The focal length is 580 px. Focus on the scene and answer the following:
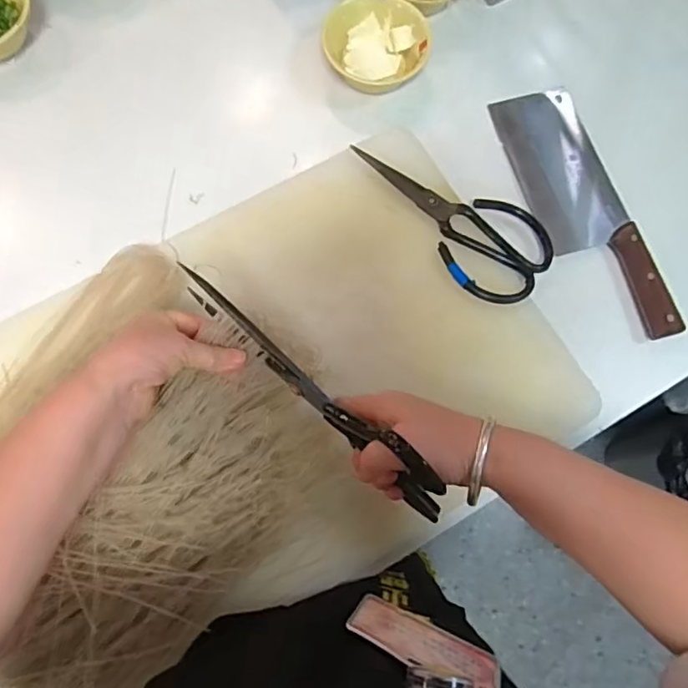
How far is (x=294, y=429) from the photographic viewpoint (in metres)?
0.482

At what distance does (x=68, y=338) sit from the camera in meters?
0.520

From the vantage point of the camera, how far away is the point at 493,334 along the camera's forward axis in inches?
21.21

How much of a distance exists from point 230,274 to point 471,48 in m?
0.388

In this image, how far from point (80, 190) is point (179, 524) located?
1.163 ft

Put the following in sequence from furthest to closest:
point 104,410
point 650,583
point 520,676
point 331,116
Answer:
1. point 520,676
2. point 331,116
3. point 104,410
4. point 650,583

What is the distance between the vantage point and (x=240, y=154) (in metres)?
0.599

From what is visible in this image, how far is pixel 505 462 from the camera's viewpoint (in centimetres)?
36.6

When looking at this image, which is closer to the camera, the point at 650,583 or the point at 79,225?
the point at 650,583

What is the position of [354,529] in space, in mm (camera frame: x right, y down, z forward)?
(9, 158, 491)

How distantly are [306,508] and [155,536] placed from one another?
0.396 feet

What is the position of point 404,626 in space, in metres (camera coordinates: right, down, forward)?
(0.037, 0.173, 0.353)

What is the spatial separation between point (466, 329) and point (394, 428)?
18.9cm

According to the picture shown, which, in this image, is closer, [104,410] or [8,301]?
[104,410]

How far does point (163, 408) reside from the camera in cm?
45.4

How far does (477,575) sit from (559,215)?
0.982m

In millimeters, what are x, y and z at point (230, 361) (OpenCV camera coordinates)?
(-88, 14, 448)

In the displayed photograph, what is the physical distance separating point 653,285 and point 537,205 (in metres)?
0.137

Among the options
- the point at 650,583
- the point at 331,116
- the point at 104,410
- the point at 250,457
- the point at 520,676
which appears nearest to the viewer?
the point at 650,583

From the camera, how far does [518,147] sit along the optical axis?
616 millimetres

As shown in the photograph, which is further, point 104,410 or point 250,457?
point 250,457

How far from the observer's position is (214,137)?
0.602m

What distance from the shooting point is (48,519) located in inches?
13.91
